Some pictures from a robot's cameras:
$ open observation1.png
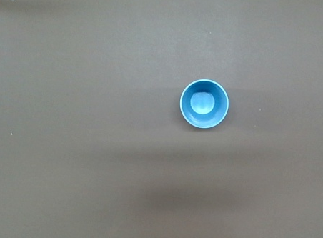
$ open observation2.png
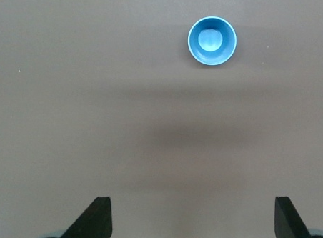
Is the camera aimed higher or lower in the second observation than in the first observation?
Lower

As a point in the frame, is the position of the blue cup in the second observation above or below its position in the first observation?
Above

